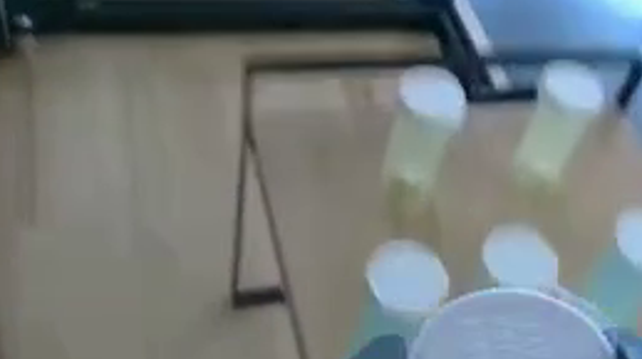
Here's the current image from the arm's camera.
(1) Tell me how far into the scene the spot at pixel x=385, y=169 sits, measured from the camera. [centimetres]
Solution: The spot at pixel x=385, y=169 sits about 34.5 cm away.
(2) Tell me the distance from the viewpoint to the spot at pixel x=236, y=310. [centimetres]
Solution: 47.4 cm.
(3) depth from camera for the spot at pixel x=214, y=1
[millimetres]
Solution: The spot at pixel x=214, y=1 sits about 638 mm away.
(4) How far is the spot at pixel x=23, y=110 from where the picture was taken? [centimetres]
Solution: It's 55.6 cm away.
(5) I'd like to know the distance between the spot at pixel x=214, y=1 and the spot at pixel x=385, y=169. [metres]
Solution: Just about 0.338 m.
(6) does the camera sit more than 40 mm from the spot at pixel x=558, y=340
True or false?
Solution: true
